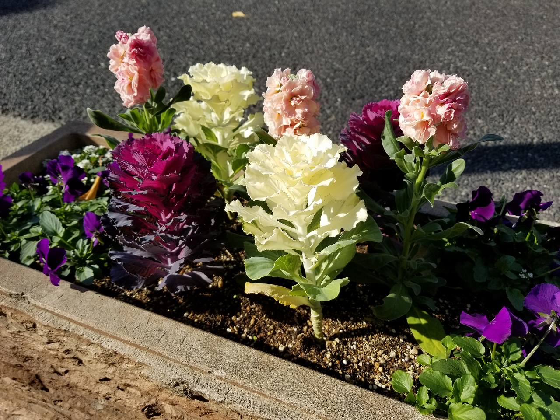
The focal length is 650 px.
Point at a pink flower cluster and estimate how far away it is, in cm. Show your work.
Location: (136, 65)
Opposite edges: (135, 105), (139, 28)
Apparent span = sqrt((139 - 135)^2 + (105 - 28)^2) = 77 px
Physical span ≈ 11.5 cm
Depth = focal length * physical span / apparent span = 650 * 11.5 / 77 = 97.1 cm
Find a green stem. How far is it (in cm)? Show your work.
Location: (413, 217)
Opposite edges: (399, 280), (425, 157)
Apparent span = sqrt((425 - 399)^2 + (280 - 157)^2) = 126 px
Physical span ≈ 17.3 cm
Depth = focal length * physical span / apparent span = 650 * 17.3 / 126 = 89.2 cm
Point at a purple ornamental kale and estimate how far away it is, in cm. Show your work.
Location: (161, 213)
Opposite edges: (155, 134), (168, 289)
Apparent span = sqrt((168 - 155)^2 + (289 - 134)^2) = 156 px
Physical span ≈ 22.4 cm
Depth = focal length * physical span / apparent span = 650 * 22.4 / 156 = 93.3 cm
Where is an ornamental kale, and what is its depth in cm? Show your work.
Location: (301, 221)
Opposite edges: (299, 135), (316, 337)
Apparent span = sqrt((316 - 299)^2 + (337 - 135)^2) = 203 px
Physical span ≈ 24.9 cm
Depth = focal length * physical span / apparent span = 650 * 24.9 / 203 = 79.7 cm
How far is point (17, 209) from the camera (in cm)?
112.5
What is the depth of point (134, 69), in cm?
96.5
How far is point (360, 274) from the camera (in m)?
0.972
